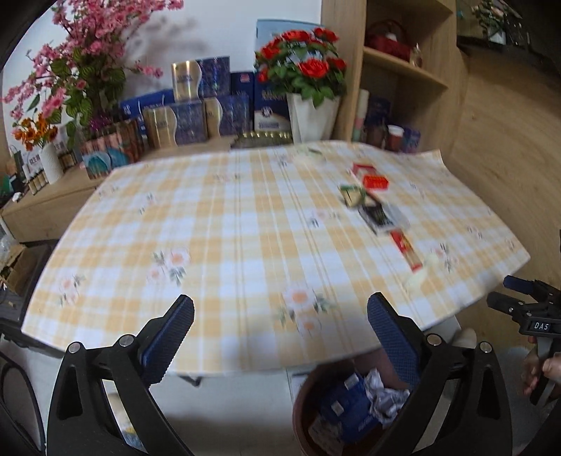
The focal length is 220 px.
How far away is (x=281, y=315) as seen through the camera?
0.225 meters

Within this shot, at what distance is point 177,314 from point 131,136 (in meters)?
0.766

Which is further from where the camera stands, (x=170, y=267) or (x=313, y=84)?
(x=313, y=84)

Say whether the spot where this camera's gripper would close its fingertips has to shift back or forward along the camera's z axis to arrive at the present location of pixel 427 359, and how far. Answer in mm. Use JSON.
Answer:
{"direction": "back", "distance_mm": 77}

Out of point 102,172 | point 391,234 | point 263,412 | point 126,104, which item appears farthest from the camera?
point 126,104

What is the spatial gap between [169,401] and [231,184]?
0.677 metres

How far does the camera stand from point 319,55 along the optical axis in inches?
20.86

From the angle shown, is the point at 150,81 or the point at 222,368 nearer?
the point at 222,368

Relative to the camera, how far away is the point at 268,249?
0.298 m

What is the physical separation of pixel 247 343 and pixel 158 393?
59.9cm

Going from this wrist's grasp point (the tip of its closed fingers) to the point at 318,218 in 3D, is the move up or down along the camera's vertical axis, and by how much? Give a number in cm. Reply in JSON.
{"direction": "up", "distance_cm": 6.0}

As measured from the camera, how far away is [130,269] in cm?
25.3

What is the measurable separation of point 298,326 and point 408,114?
1.039m

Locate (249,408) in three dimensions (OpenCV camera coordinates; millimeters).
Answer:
(-88, 522, 482)

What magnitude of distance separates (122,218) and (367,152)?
0.702 metres

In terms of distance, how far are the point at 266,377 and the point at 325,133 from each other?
80.4 centimetres

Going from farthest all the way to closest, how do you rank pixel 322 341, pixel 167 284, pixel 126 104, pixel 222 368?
pixel 126 104, pixel 167 284, pixel 322 341, pixel 222 368

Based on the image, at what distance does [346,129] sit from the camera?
2.016 ft

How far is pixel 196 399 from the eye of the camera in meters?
0.483

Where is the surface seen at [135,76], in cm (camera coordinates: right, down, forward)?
(-64.7, -70.7, 61.6)

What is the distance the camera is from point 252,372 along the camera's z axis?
0.176 metres

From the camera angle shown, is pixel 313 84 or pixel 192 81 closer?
pixel 313 84

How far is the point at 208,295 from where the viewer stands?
23.8 centimetres

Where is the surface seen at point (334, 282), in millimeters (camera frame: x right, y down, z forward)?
(70, 62, 261)

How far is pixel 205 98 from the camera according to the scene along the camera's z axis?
64.6 centimetres

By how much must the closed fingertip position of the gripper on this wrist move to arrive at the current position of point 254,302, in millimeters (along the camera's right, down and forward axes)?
(-27, 44, 105)

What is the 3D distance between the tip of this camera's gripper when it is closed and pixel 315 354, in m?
0.113
